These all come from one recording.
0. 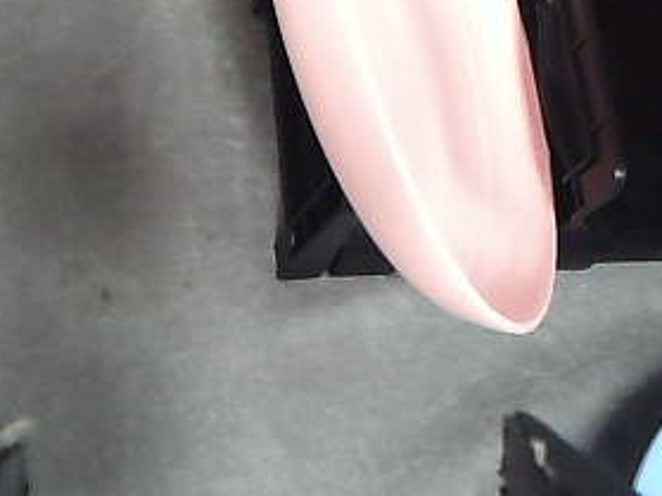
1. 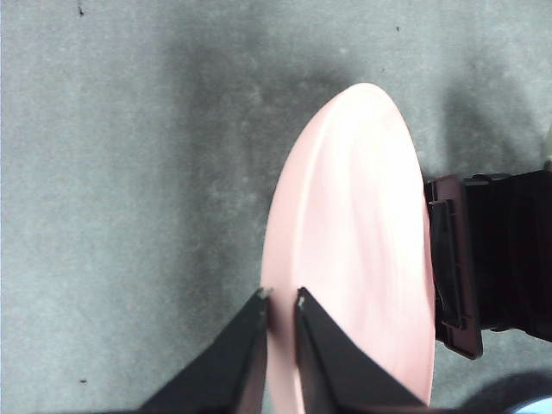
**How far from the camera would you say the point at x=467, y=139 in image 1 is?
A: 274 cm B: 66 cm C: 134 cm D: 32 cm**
D

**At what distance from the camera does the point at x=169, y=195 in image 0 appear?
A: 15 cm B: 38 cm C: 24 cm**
B

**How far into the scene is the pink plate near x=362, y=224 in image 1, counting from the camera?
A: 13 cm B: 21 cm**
B

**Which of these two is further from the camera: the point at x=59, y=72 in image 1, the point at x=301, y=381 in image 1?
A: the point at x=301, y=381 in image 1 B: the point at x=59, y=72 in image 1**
B

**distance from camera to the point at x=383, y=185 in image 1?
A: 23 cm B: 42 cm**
A

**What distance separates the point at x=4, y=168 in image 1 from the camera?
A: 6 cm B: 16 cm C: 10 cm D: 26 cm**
D

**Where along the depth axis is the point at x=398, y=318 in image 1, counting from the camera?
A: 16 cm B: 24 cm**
B

